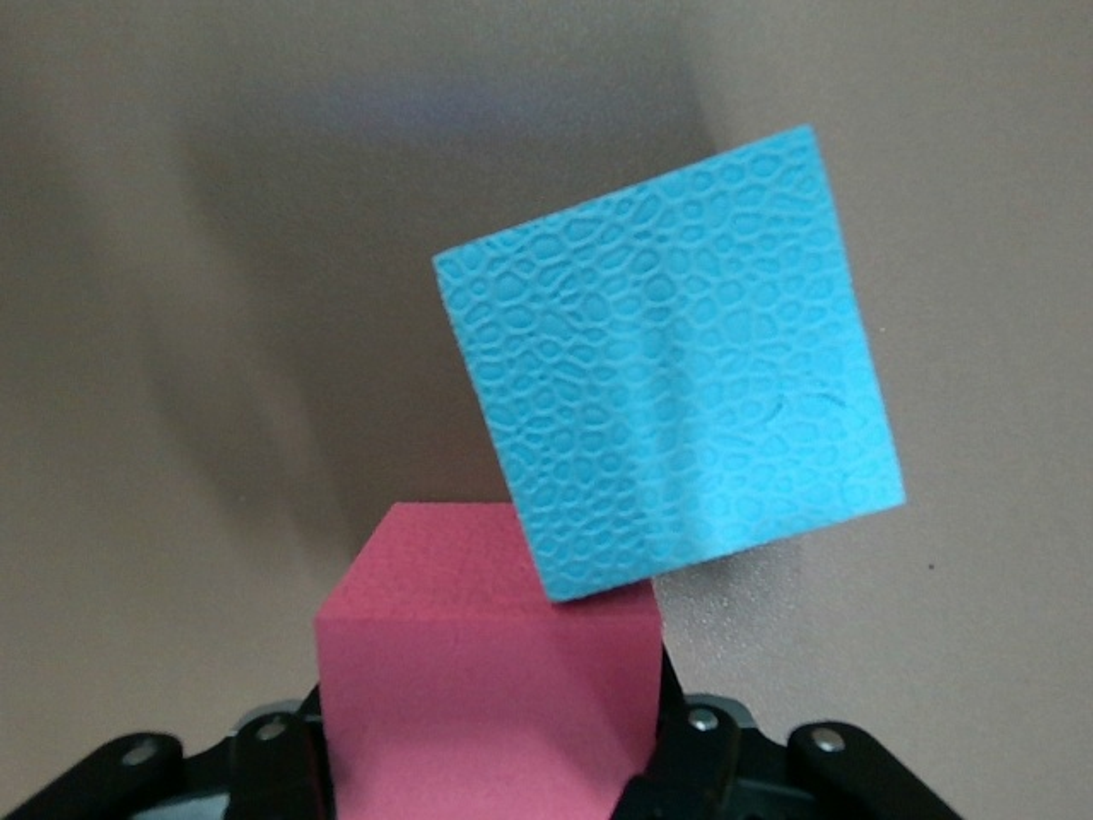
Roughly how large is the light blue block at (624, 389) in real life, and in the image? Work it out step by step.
True span ≈ 5.7 cm
Edge pixels: (492, 434), (859, 312)
Span in the image = sqrt((859 - 492)^2 + (434 - 312)^2) = 387 px
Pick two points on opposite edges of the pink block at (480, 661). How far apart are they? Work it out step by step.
True span ≈ 5.7 cm
Edge pixels: (320, 661), (660, 661)
Span in the image = 660 - 320 = 340 px
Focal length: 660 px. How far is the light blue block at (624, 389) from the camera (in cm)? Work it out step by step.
Depth = focal length * true span / span in the image = 660 * 5.7 / 387 = 9.7 cm
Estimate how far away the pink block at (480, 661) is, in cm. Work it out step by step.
Depth = focal length * true span / span in the image = 660 * 5.7 / 340 = 11.1 cm
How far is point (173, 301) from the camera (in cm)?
16.4
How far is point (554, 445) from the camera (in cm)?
10.1
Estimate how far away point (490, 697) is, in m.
0.110
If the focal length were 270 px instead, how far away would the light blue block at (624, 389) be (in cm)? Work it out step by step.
Depth = focal length * true span / span in the image = 270 * 5.7 / 387 = 4.0 cm
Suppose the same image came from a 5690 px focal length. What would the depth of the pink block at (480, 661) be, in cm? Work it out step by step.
Depth = focal length * true span / span in the image = 5690 * 5.7 / 340 = 95.4 cm
